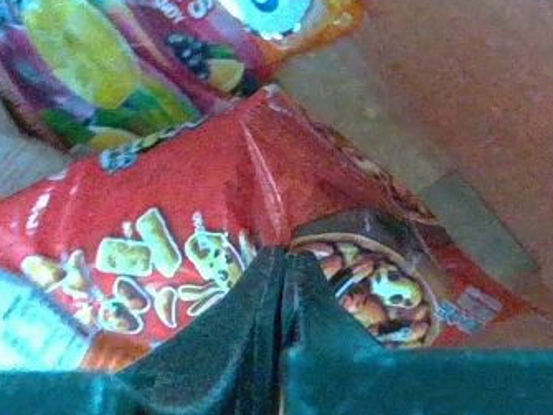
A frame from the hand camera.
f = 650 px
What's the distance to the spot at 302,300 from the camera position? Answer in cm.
10.7

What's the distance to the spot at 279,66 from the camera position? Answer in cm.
29.8

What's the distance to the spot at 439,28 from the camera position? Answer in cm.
22.0

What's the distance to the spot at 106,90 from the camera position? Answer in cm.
27.1

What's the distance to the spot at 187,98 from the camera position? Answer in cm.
28.3

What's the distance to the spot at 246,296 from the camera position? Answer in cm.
11.1

